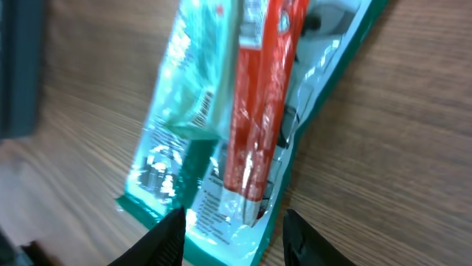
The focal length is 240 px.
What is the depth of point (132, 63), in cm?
23.4
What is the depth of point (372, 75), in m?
0.133
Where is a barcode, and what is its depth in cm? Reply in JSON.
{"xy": [200, 118], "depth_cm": 15.1}
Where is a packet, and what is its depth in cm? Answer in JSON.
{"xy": [187, 162], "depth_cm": 18.8}
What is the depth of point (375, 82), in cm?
13.3
